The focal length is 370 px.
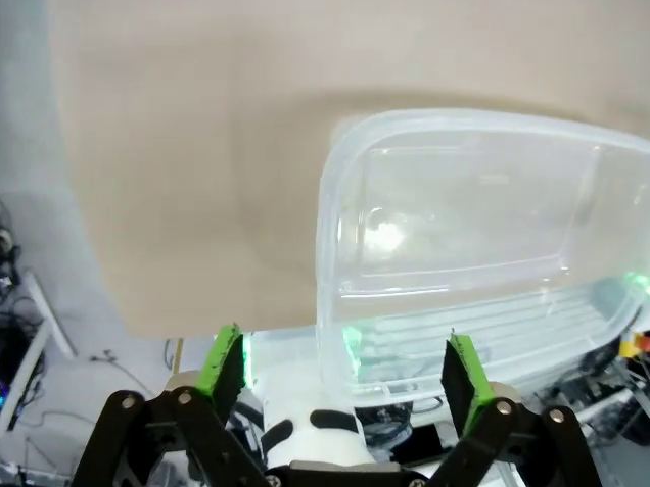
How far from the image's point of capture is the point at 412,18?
0.706 ft

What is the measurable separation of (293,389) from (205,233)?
21.0cm

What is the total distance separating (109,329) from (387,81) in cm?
149.8

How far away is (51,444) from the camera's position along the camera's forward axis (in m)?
1.68

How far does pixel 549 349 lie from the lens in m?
0.30

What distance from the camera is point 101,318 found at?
1285 millimetres

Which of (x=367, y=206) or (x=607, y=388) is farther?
(x=607, y=388)

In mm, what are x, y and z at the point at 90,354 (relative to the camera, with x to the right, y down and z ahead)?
(-1043, 492, 1366)

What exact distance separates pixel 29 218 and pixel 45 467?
221.8 centimetres

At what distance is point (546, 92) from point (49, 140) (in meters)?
1.29

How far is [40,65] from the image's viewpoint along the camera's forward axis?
2.649 ft

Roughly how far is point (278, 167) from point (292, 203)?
0.100ft

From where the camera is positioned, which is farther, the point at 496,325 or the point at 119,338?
the point at 119,338

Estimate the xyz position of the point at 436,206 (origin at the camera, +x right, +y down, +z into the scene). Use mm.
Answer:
(92, -31, 296)

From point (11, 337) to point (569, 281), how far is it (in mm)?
1813

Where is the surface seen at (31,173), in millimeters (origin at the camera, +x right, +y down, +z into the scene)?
(-1001, -244, 964)

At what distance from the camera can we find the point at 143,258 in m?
0.28

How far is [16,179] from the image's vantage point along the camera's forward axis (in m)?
0.96

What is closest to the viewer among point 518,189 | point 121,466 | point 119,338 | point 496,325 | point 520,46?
point 121,466

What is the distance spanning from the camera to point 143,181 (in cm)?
24.6

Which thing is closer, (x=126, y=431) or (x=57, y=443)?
(x=126, y=431)

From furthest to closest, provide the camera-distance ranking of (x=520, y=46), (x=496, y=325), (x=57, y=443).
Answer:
1. (x=57, y=443)
2. (x=496, y=325)
3. (x=520, y=46)

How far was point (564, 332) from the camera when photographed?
1.057 feet
